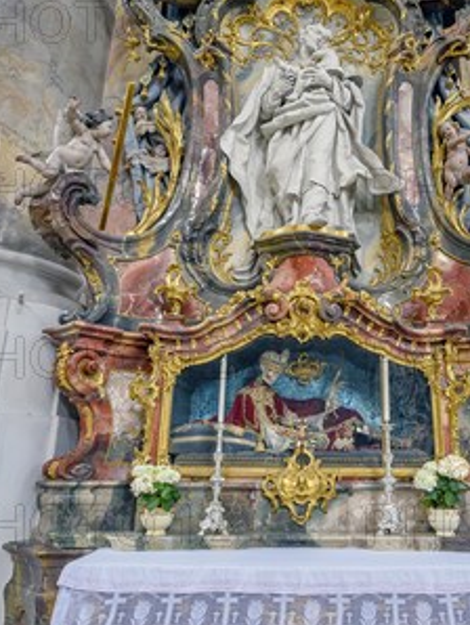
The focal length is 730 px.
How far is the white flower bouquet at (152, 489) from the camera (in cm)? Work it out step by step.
Endpoints: (130, 486), (180, 486)
True size ~ 28.6 cm
Apparent size = 180 - 130 = 50 px
Depth = focal length * true size / apparent size = 730 * 28.6 / 50 = 417.6 cm
